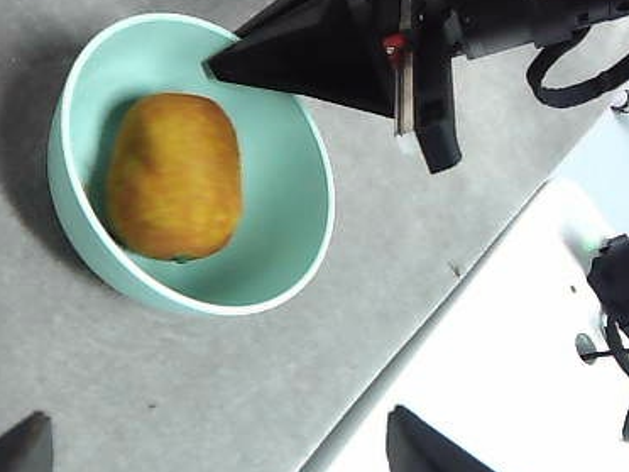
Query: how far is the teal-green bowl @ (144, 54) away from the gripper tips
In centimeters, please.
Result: About 22.4 cm
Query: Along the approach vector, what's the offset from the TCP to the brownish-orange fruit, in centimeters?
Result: About 17.7 cm
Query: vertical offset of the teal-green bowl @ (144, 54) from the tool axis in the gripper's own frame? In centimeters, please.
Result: Up: 3.4 cm
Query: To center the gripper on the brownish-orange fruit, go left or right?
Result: Left
